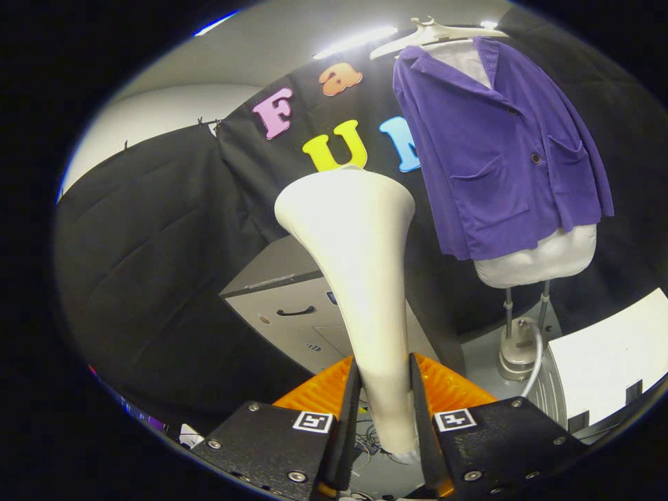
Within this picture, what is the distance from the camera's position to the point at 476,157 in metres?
0.349

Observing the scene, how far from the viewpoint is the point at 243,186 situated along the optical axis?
1210 mm

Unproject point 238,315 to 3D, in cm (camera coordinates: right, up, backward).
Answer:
(-29.2, -21.1, -61.1)

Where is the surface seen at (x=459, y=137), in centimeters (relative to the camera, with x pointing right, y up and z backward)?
(23.0, 26.2, -34.6)

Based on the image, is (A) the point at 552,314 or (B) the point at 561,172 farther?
(A) the point at 552,314

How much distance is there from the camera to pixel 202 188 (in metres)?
1.061

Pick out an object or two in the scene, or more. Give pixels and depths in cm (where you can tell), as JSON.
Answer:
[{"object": "grey cabinet", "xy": [285, 306], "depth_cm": 49.8}, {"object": "white garment steamer", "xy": [355, 264], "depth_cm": 13.0}, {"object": "white hanger", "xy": [431, 34]}, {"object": "pale dress form", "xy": [543, 257], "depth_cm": 33.3}, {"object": "purple jacket", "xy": [502, 153], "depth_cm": 31.6}, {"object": "white board", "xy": [619, 347]}]

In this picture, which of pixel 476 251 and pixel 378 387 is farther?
pixel 476 251

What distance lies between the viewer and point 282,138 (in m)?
1.055

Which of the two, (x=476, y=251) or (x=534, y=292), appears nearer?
(x=476, y=251)

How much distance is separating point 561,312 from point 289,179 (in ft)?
5.689

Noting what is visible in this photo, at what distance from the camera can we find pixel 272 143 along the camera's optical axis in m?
1.084

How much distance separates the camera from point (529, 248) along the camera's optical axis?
0.336 m

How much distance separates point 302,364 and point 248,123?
1.397 metres

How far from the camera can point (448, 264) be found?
3.201ft

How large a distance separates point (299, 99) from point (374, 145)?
1.716ft

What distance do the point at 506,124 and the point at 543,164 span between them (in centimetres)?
11.6

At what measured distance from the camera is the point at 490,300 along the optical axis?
982 millimetres
